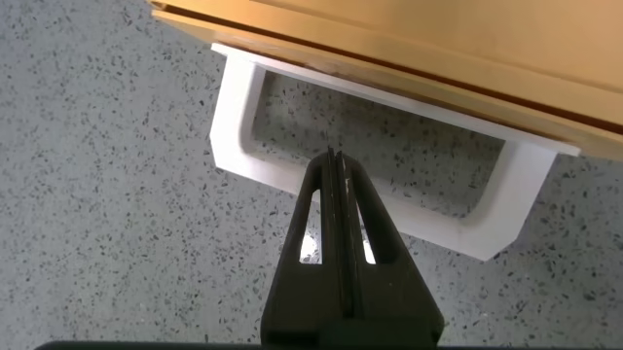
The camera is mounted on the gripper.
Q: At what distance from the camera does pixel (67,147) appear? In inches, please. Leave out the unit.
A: 8.8
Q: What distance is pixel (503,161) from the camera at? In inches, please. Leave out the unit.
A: 5.2
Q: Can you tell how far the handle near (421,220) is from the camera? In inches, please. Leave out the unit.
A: 5.5
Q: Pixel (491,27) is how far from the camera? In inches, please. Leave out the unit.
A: 3.7
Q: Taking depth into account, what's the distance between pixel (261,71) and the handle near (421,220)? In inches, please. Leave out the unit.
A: 4.0
